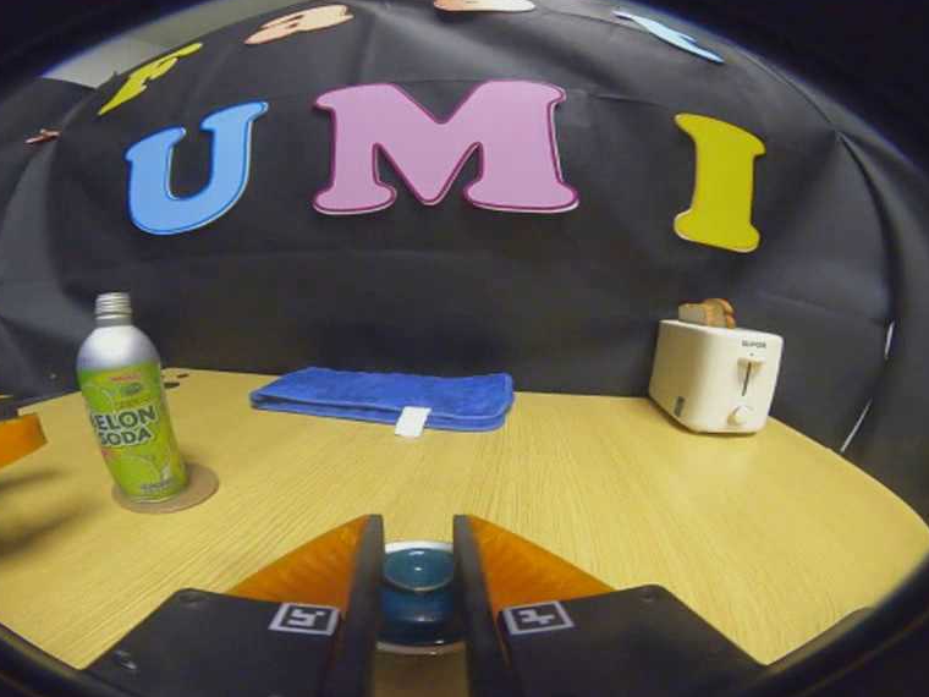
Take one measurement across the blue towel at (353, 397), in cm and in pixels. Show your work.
True span ≈ 34.4 cm
Edges: (251, 394), (511, 403)
Span in pixels = √((511 - 251)² + (403 - 394)²) = 260 px
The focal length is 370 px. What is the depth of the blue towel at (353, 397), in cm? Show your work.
Depth = focal length × true span / span in pixels = 370 × 34.4 / 260 = 49.0 cm
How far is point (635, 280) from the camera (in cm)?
43.4
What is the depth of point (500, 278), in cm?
47.7
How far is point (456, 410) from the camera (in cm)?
44.9
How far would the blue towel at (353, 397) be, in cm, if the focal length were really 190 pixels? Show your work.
Depth = focal length × true span / span in pixels = 190 × 34.4 / 260 = 25.1 cm
